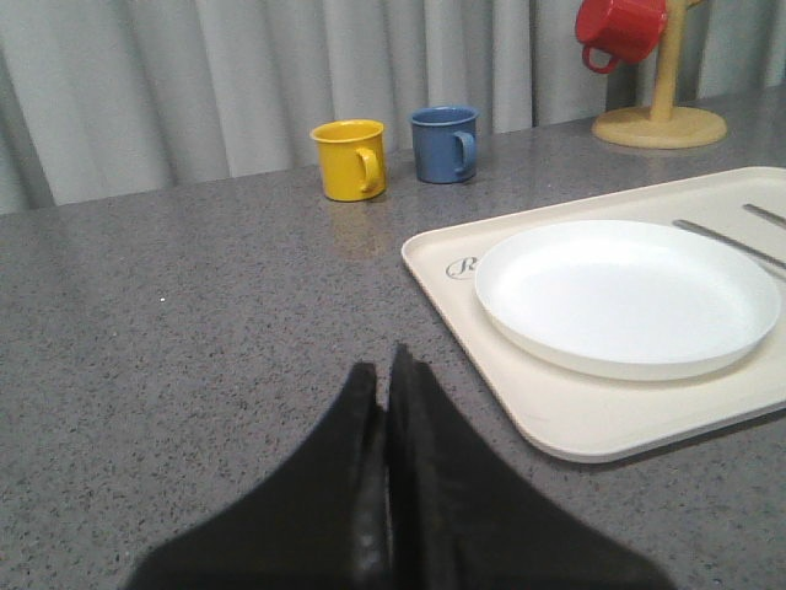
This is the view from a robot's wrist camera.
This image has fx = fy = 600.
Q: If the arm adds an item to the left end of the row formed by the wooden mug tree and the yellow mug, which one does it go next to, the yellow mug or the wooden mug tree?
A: the yellow mug
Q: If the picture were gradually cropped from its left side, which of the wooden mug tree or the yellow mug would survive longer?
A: the wooden mug tree
